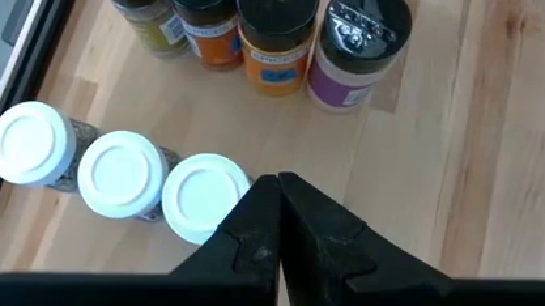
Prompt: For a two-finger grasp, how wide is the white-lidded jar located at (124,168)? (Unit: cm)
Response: 4.4 cm.

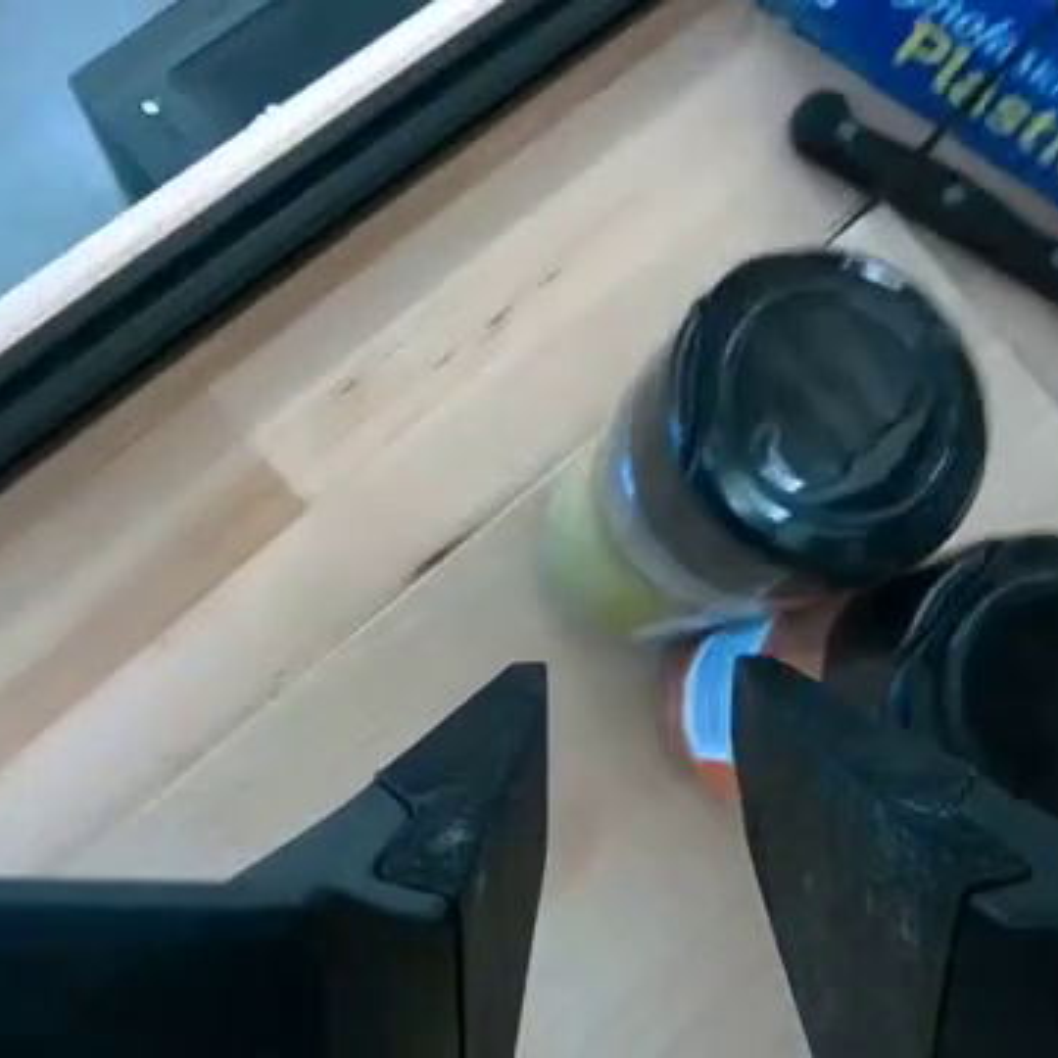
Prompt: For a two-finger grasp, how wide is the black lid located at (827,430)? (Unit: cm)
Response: 4.3 cm.

